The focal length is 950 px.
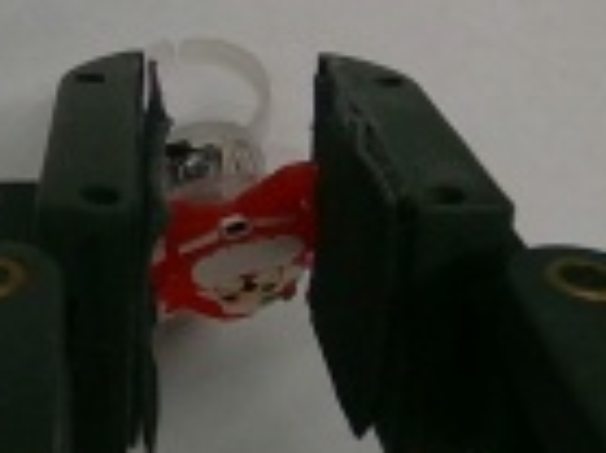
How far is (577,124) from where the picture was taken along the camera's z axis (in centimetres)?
15.8

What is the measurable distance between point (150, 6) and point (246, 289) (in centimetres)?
5.1

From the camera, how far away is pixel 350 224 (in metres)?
0.09

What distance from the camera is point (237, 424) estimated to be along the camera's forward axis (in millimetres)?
120

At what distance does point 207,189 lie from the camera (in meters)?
0.10

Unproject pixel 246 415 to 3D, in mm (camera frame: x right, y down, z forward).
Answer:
(-8, 23, 121)

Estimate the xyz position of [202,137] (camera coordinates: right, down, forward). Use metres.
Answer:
(-0.011, -0.010, 0.106)

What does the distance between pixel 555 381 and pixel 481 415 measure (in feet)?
0.06

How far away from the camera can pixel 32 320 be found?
2.67 inches

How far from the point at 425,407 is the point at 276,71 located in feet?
0.21

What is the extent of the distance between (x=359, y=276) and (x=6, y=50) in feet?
0.20

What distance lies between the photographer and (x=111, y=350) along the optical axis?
0.08 metres

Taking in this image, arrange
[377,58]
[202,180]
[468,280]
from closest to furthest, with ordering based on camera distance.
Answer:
[468,280] → [202,180] → [377,58]

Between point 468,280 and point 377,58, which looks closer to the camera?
point 468,280

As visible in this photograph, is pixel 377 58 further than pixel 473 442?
Yes

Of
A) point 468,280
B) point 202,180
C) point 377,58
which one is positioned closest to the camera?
point 468,280

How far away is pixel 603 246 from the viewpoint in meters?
0.15

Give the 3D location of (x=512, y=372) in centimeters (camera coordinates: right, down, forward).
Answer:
(1.5, 1.1, 7.6)

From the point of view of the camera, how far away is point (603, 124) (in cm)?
16.0

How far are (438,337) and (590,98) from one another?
0.09 meters

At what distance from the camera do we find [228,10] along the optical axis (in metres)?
0.14

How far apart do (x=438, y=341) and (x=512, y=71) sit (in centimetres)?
8.2

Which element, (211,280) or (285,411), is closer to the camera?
(211,280)
